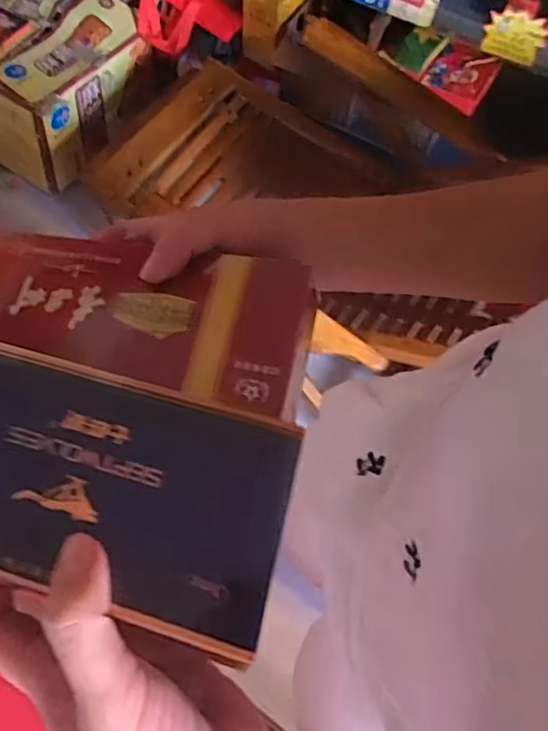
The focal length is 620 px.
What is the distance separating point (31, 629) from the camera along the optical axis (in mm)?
274

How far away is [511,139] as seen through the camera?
1334mm

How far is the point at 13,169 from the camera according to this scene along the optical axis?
1.53m

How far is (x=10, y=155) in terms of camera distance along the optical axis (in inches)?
58.53

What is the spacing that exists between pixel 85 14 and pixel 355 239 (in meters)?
1.35

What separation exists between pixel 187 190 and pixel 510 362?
1162 millimetres

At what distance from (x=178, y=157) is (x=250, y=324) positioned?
1.12 meters

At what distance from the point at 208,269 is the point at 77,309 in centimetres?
7.9

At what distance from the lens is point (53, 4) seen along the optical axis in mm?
1390

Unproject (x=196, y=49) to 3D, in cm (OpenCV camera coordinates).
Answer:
(-20.2, -82.8, 145.6)

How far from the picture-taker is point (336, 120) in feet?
4.92

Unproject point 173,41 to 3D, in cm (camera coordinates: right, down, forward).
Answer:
(-25.9, -83.7, 142.8)

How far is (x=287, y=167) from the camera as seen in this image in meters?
1.37

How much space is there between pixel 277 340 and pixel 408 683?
193 millimetres

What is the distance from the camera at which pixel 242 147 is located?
135.1cm

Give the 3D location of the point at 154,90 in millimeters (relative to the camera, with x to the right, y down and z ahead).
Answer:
(-323, -746, 1515)

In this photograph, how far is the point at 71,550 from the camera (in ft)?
0.80

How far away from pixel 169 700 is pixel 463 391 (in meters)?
0.19
